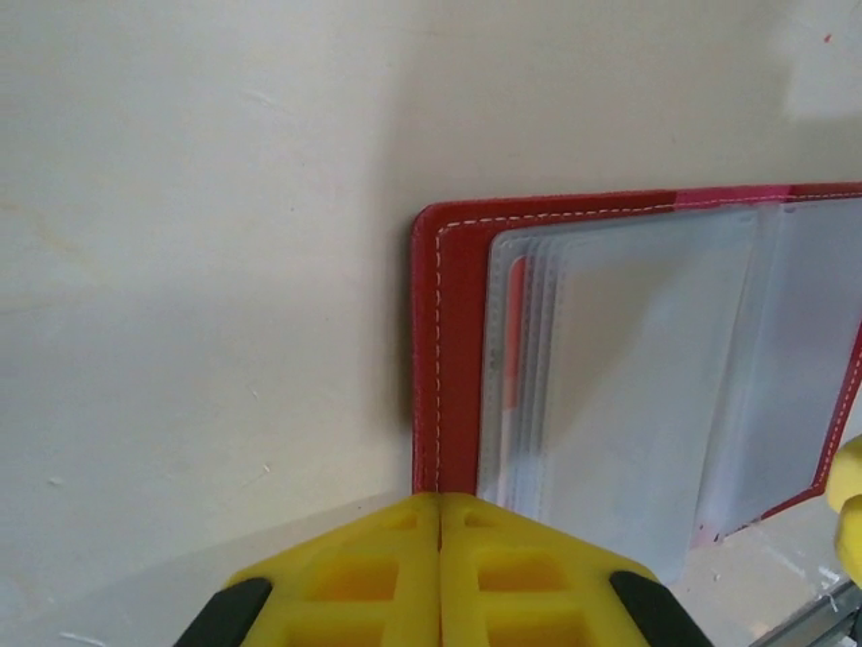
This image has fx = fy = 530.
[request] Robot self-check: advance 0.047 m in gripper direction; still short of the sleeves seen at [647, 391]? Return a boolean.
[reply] False
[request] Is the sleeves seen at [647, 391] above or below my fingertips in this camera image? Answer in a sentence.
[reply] In the camera image, the sleeves seen at [647, 391] is above the fingertips.
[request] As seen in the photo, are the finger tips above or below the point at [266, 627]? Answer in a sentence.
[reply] In the photo, the finger tips are above the point at [266, 627].
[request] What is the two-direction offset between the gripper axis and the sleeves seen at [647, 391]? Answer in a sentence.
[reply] Move the gripper 0.041 m to the right and 0.014 m up.
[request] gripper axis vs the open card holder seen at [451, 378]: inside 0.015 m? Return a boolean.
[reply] False
